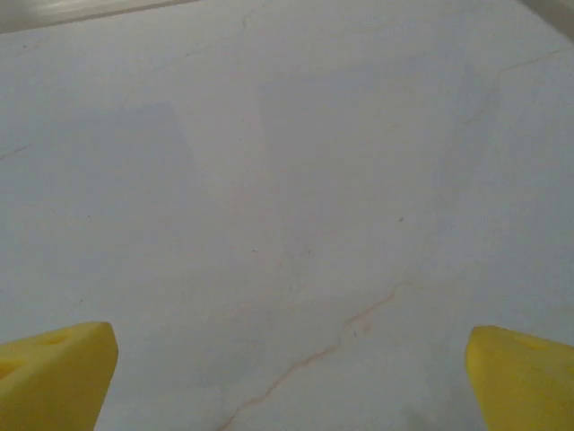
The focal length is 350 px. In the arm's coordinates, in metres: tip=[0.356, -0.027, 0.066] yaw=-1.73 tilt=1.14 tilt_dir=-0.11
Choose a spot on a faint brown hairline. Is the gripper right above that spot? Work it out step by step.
Faint brown hairline: at (332, 350)
Going straight down, the gripper lands at: (303, 389)
Gap right in the picture ≈ 0.013 m
Gap up in the picture ≈ 0.014 m
Picture right, in the arm's axes = (cos(yaw), sin(yaw)) = (cos(-1.73), sin(-1.73)) = (-0.159, -0.987)
Picture up, in the arm's axes = (-sin(yaw), cos(yaw)) = (0.987, -0.159)
Move = gap right · picture right + gap up · picture up = 0.013 · (-0.159, -0.987) + 0.014 · (0.987, -0.159) = (0.012, -0.015) m
New position = tip + move = (0.356, -0.027) + (0.012, -0.015) = (0.368, -0.042) m
Length of the move = √(0.012² + (-0.015)²) = 0.019 m
Lined up (within 0.02 m)? 0.019 < 0.02, so yes
